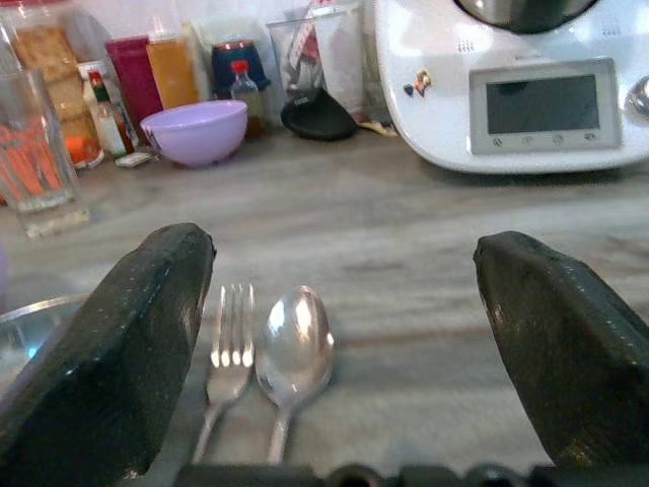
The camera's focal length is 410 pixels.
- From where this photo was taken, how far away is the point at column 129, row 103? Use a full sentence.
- Looking through the camera, the point at column 129, row 103 is about 62.7 centimeters away.
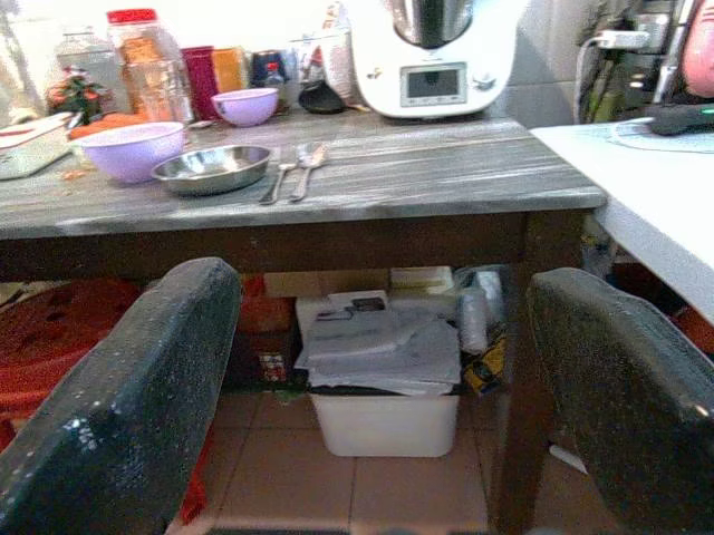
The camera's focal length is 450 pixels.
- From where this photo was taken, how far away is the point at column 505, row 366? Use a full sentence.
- Looking through the camera, the point at column 505, row 366 is about 63.5 centimeters away.
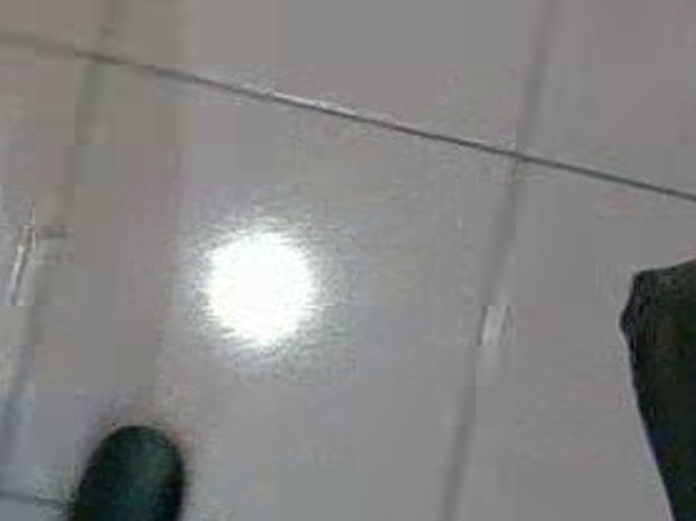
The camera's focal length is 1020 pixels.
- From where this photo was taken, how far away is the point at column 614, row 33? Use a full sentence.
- Looking through the camera, the point at column 614, row 33 is about 73.1 centimeters away.
